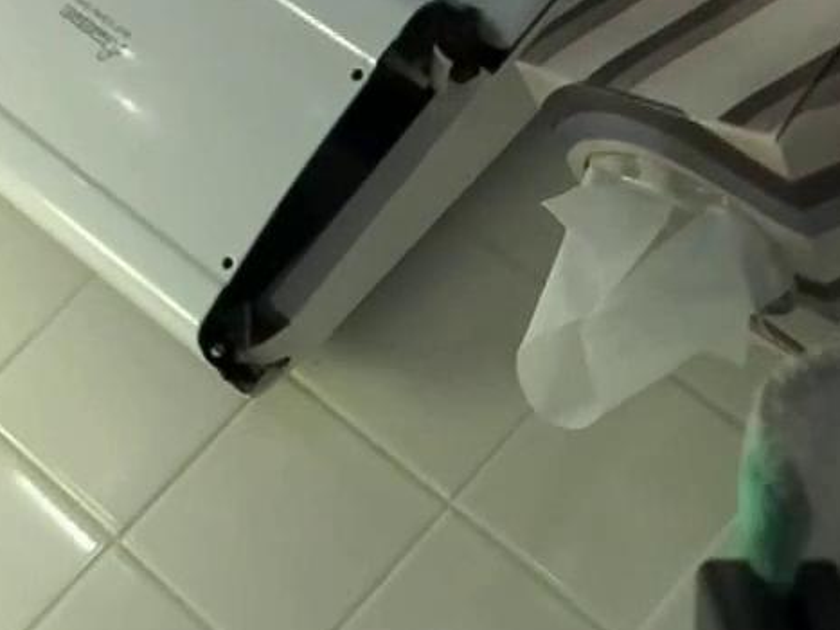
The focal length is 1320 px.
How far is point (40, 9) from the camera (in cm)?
57.4
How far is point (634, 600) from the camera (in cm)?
57.6
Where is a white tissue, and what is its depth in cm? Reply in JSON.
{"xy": [666, 274], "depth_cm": 39.6}
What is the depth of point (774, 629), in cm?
14.5
